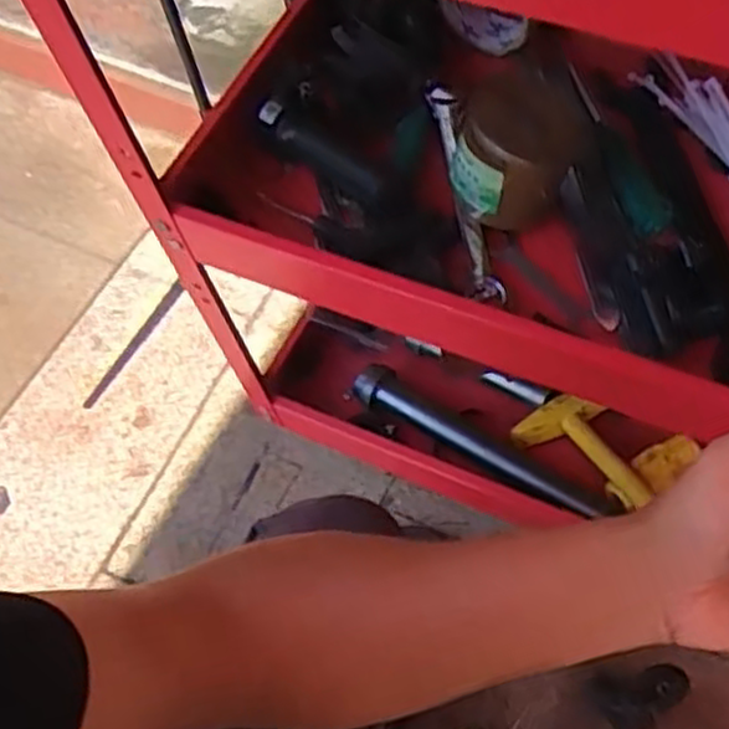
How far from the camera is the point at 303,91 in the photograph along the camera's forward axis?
2.398 ft

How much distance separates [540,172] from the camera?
0.670 m

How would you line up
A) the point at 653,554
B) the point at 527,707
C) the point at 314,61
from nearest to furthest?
the point at 653,554
the point at 314,61
the point at 527,707

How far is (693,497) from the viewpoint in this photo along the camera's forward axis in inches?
13.76

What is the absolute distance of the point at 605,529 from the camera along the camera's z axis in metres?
0.374

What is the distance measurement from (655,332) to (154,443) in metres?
0.606

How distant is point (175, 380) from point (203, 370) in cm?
3.3

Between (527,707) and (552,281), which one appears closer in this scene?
(552,281)

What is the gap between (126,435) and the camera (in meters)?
1.049

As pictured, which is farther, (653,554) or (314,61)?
(314,61)

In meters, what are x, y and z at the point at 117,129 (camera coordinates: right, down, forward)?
(-0.158, -0.150, 0.626)

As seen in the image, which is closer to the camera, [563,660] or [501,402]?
[563,660]

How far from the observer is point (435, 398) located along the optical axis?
934 mm

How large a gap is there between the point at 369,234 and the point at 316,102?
128 millimetres

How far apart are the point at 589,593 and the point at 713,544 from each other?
0.056 meters

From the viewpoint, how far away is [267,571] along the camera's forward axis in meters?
0.407

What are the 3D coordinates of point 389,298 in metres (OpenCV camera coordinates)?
(0.018, -0.044, 0.633)

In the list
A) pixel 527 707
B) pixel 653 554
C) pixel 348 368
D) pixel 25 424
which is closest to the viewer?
pixel 653 554

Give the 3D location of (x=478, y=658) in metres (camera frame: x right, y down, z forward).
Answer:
(0.049, 0.127, 0.383)

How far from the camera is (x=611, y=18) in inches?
14.86

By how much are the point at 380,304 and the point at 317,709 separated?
0.317 metres

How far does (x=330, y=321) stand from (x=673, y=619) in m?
0.630

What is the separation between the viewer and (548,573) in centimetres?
37.7
